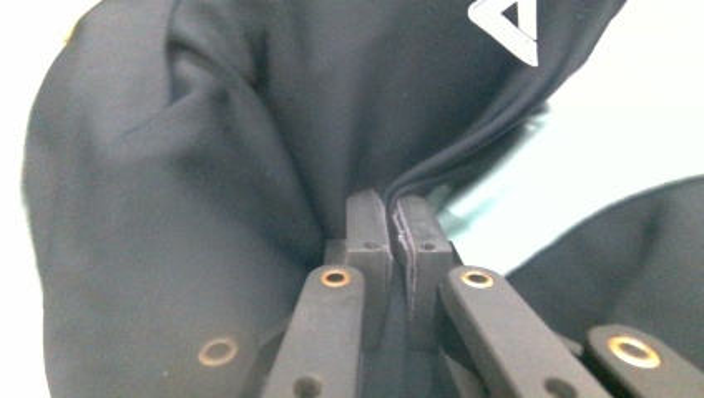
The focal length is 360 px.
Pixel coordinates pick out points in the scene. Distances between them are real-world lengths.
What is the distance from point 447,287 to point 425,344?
0.068 ft

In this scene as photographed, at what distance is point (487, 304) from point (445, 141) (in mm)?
86

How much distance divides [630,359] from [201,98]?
0.365 ft

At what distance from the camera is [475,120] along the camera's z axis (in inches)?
5.51

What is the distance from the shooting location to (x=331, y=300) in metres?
0.07

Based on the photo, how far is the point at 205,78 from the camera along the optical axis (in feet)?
0.35

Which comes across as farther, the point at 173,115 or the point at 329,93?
the point at 329,93

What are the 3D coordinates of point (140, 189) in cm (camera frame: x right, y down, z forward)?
(-5.3, -0.2, 9.0)

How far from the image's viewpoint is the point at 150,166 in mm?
91

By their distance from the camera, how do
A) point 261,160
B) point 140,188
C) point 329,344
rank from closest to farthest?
point 329,344 < point 140,188 < point 261,160

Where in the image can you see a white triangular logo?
[507, 24]

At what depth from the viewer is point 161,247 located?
8.9 cm

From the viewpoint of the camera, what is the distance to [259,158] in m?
0.11

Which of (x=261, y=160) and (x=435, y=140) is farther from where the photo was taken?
(x=435, y=140)

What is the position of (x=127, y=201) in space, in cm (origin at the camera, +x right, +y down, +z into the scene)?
(-5.6, 0.1, 9.0)

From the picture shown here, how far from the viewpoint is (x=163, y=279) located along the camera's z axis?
0.09 metres

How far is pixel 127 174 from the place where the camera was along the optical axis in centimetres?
9.0

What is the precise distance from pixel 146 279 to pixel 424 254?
6.7cm
